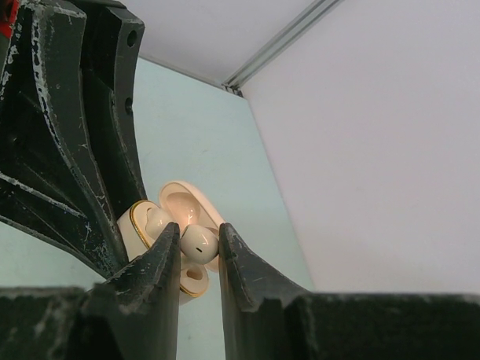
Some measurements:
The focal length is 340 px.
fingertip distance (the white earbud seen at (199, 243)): 0.9 centimeters
